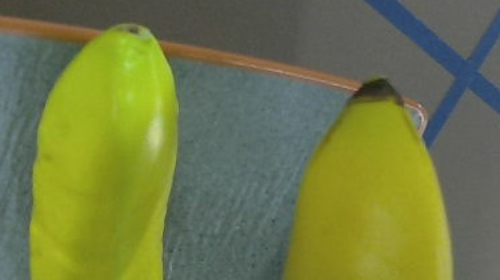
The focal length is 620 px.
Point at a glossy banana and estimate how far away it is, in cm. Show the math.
Location: (106, 160)
Endpoints: (32, 214), (165, 205)
Span in the image = sqrt((165 - 32)^2 + (214 - 205)^2) = 133 px
Real span ≈ 3.7 cm
Distance from the camera = focal length * real span / span in the image = 620 * 3.7 / 133 = 17.2 cm
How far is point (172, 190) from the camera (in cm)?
21.4
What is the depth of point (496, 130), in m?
0.347
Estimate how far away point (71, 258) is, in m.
0.175
